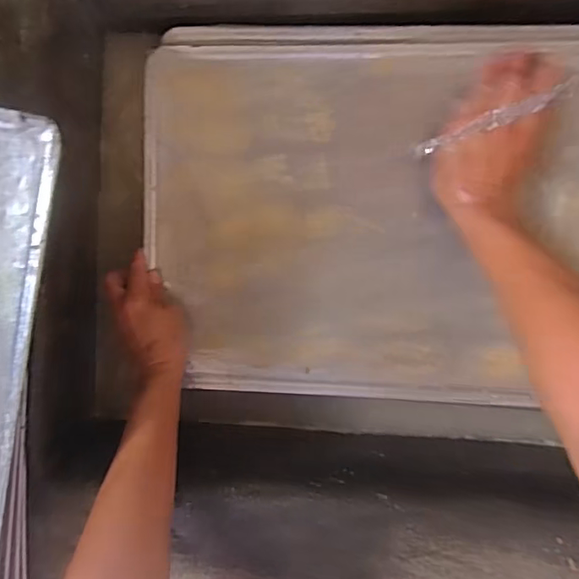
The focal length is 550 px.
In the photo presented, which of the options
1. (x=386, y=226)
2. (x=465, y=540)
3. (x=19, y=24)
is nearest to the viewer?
(x=19, y=24)

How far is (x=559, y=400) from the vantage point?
390 mm

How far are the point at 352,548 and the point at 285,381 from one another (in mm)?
154

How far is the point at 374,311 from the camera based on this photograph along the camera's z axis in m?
0.552

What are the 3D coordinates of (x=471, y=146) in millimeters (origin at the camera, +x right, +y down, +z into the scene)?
(148, -125, 513)

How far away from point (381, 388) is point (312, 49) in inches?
13.00

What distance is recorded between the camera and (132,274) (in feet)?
1.663

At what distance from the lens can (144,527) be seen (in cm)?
38.7

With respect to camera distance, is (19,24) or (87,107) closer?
(19,24)

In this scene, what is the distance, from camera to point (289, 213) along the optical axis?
0.534 meters

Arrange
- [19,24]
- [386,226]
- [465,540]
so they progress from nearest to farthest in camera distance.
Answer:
[19,24], [465,540], [386,226]

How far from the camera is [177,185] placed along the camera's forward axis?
516 mm

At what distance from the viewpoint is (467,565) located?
0.485 metres

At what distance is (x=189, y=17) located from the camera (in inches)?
20.01

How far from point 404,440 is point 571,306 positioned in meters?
0.258

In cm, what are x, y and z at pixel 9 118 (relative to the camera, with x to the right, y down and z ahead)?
(-18.9, -11.6, 33.4)

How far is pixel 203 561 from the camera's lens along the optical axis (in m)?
0.466

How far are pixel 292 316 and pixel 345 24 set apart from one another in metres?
0.281

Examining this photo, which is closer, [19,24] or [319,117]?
[19,24]

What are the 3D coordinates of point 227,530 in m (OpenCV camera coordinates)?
(-0.058, 0.205, 0.470)

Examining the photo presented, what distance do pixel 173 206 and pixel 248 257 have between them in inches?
3.50

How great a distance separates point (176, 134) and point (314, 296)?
0.675 feet
